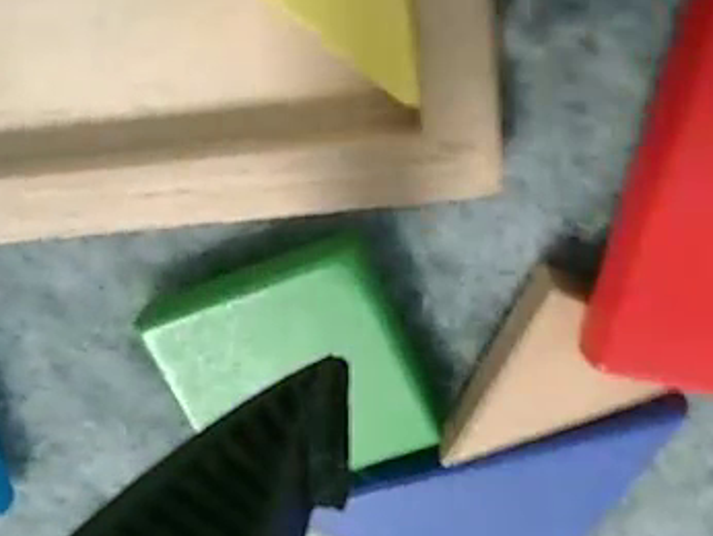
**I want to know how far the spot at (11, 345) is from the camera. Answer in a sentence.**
The spot at (11, 345) appears at a camera distance of 6.0 inches.

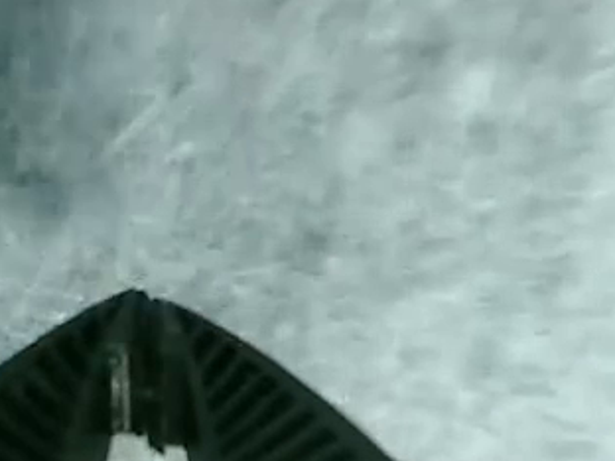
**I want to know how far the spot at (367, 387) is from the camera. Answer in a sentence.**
The spot at (367, 387) appears at a camera distance of 6.2 inches.

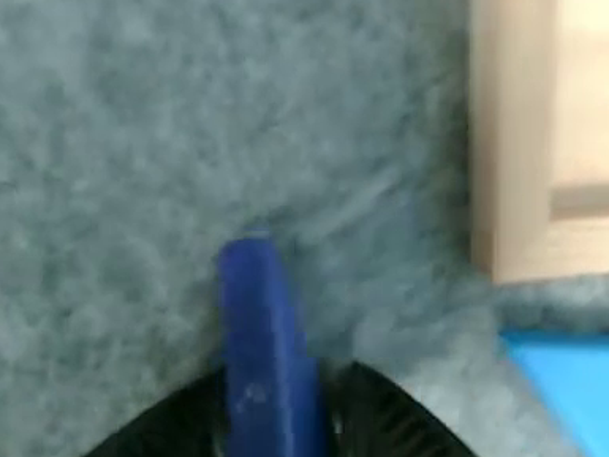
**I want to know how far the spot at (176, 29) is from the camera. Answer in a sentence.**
The spot at (176, 29) appears at a camera distance of 4.1 inches.

